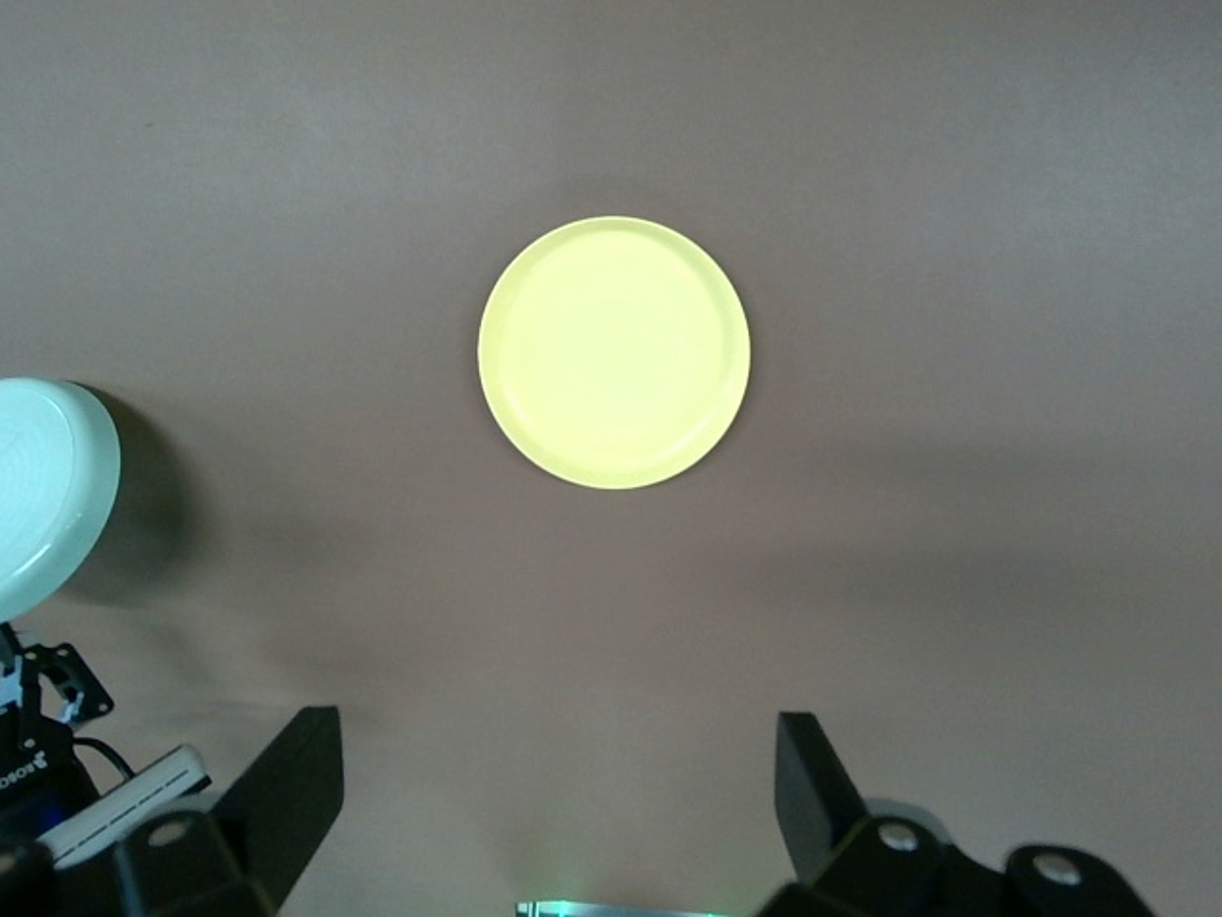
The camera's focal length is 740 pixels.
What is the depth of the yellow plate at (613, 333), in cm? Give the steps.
Physical size ≈ 18.6 cm
Edges: (518, 256), (710, 448)
Size in the image = √((710 − 518)² + (448 − 256)²) = 272 px
Distance from the camera = focal length × physical size / size in the image = 740 × 18.6 / 272 = 50.6 cm
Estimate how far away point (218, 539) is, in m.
0.568
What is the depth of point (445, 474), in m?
0.547
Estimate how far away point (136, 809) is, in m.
0.413
